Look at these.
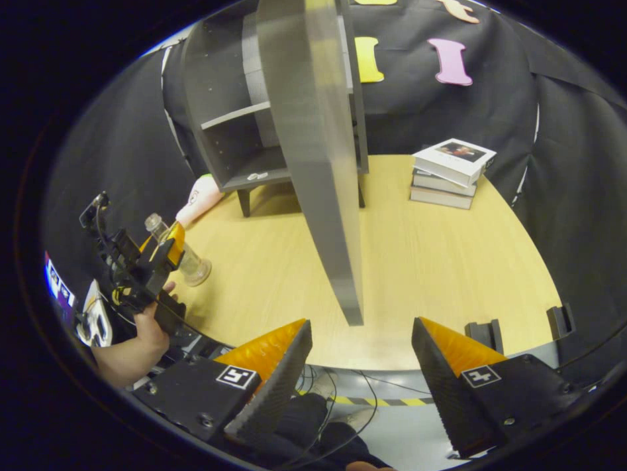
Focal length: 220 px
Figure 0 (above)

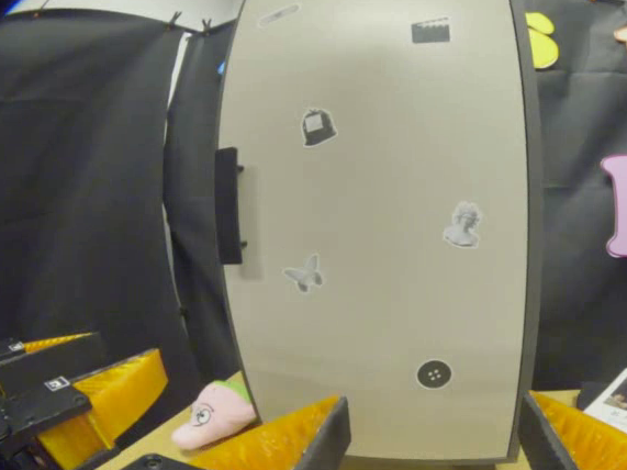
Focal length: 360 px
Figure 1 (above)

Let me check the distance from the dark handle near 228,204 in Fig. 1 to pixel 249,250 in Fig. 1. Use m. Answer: Roughly 0.064 meters
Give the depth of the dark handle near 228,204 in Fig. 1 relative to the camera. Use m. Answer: Roughly 0.408 meters
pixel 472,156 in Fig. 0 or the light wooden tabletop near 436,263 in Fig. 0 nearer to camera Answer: The light wooden tabletop near 436,263 in Fig. 0
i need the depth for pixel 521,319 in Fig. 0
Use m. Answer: Roughly 0.203 meters
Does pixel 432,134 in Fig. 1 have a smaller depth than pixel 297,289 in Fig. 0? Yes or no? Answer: Yes
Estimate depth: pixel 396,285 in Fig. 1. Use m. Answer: Roughly 0.347 meters
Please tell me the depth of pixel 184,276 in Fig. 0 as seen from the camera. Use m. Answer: Roughly 0.462 meters
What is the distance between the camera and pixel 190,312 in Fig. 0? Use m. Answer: Roughly 0.406 meters
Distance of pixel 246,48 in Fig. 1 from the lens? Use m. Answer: Roughly 0.401 meters
